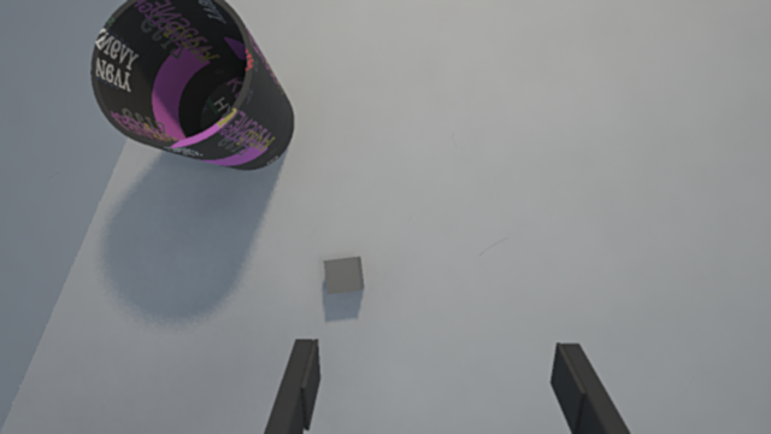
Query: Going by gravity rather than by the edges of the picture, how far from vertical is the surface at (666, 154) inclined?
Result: 90°
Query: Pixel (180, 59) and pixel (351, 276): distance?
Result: 16.5 centimeters
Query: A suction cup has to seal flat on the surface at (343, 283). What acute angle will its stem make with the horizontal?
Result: 90°
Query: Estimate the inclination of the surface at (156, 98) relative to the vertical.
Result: 4°
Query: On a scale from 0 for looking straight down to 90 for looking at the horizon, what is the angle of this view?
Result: 6°
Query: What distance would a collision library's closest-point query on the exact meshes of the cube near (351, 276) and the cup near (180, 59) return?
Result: 7.6 centimeters
